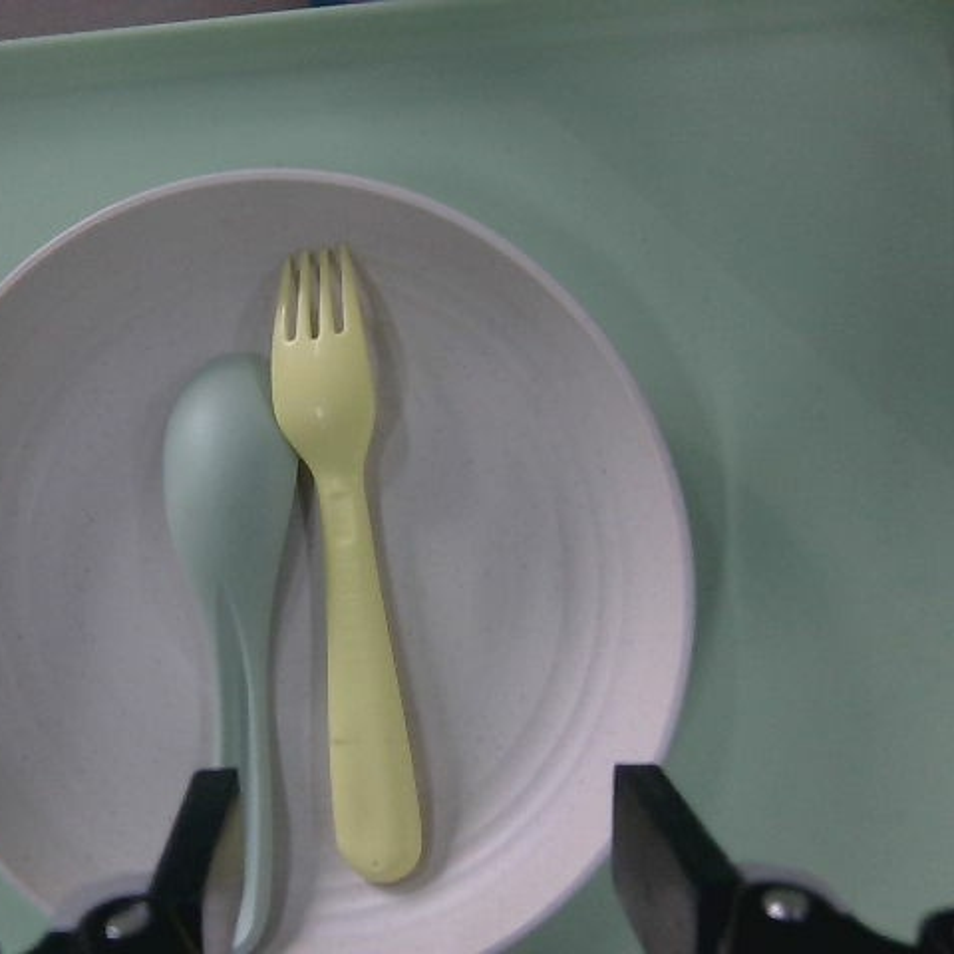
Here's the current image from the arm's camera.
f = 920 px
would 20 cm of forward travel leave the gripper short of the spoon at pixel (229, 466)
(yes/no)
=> No.
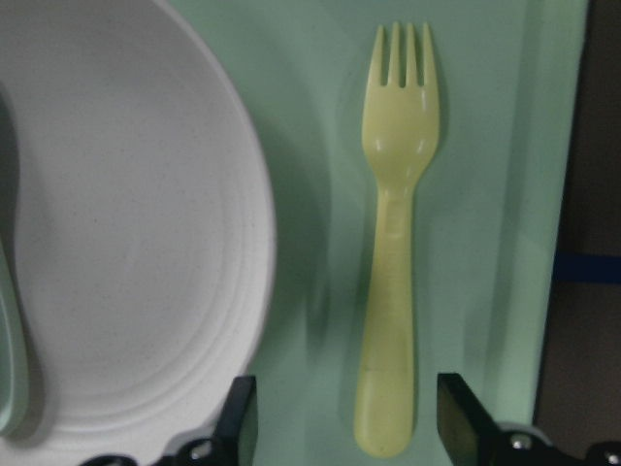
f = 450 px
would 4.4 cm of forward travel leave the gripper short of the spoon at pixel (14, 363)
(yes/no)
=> No.
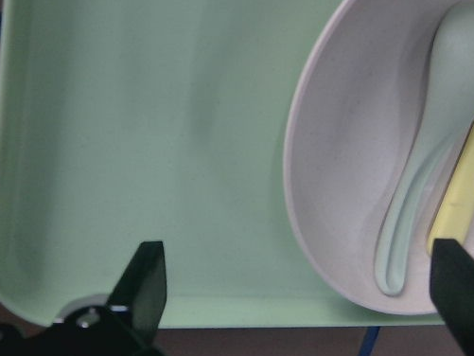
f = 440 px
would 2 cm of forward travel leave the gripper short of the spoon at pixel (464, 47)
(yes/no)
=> Yes.
